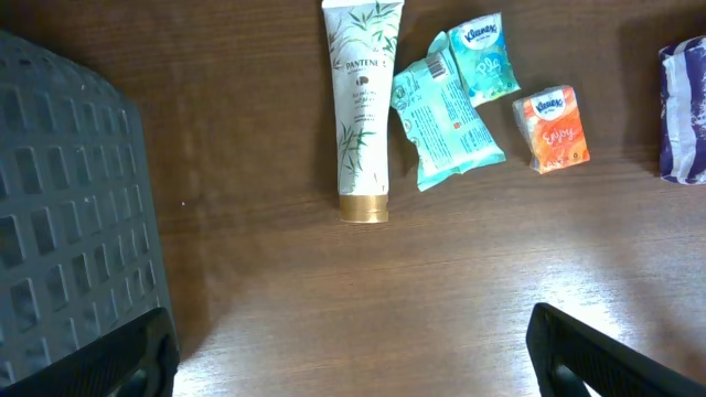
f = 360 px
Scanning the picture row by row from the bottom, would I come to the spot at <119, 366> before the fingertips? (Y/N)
Y.
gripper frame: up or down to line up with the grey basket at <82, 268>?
Down.
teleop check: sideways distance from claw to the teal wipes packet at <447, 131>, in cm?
Right by 8.5 cm.
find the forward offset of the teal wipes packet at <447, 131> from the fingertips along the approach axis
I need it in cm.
25.0 cm.
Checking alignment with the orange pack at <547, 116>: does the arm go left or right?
Right.
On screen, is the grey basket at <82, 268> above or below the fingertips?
Above.
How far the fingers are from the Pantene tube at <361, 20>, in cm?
30.5 cm.
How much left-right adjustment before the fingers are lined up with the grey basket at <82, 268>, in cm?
Left by 18.5 cm.
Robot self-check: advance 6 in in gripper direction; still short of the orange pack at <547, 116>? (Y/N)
Y.
